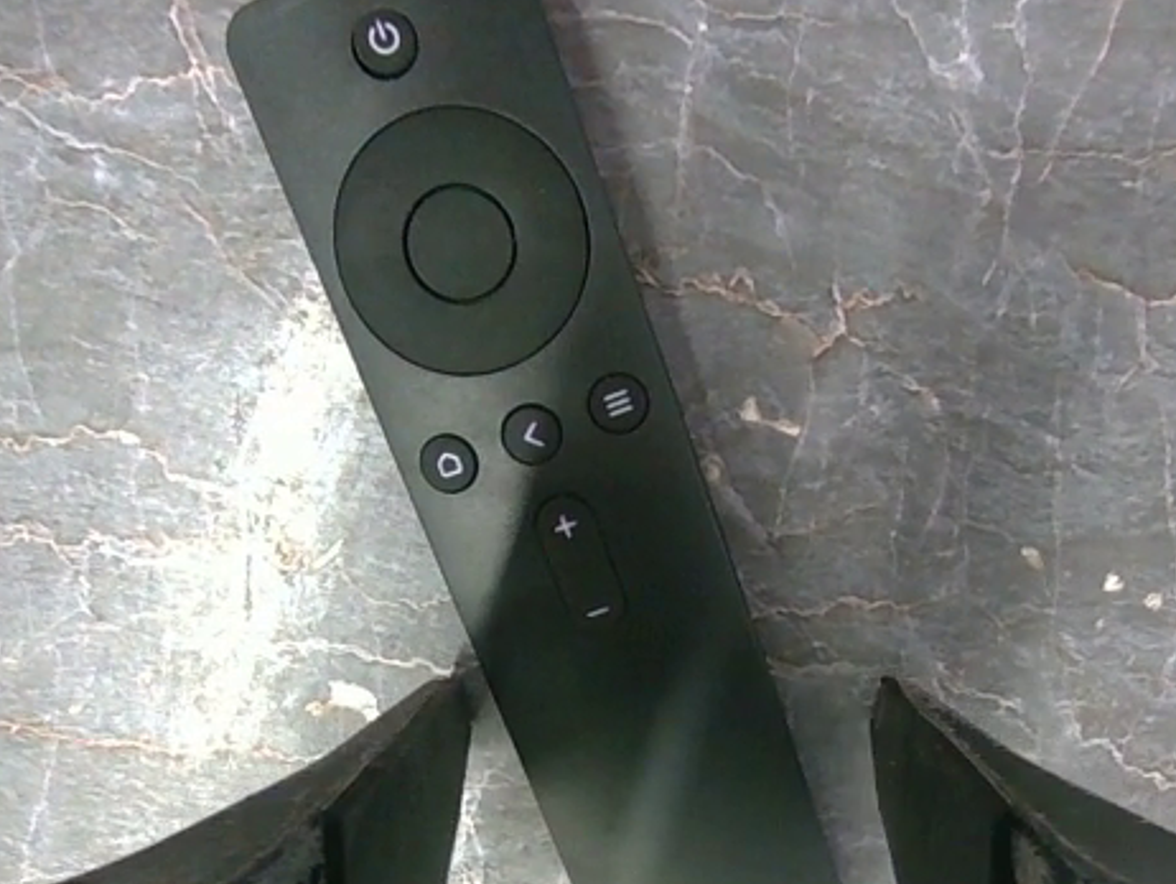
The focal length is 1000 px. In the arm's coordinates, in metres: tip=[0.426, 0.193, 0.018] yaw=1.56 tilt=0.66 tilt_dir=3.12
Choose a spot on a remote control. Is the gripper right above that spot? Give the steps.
Remote control: pixel (411, 92)
Going straight down, the gripper lands at: (665, 699)
Gap right in the picture: about -0.031 m
Gap up in the picture: about 0.082 m
Picture right, in the arm's axes = (cos(yaw), sin(yaw)) = (cos(1.56), sin(1.56)) = (0.011, 1.000)
Picture up, in the arm's axes = (-sin(yaw), cos(yaw)) = (-1.000, 0.011)
Move = gap right * picture right + gap up * picture up = -0.031 * (0.011, 1.000) + 0.082 * (-1.000, 0.011) = (-0.082, -0.030) m
New position = tip + move = (0.426, 0.193) + (-0.082, -0.030) = (0.344, 0.163) m
Distance to move = sqrt((-0.082)^2 + (-0.030)^2) = 0.087 m
Lined up (within 0.02 m)? 0.087 >= 0.02, so no
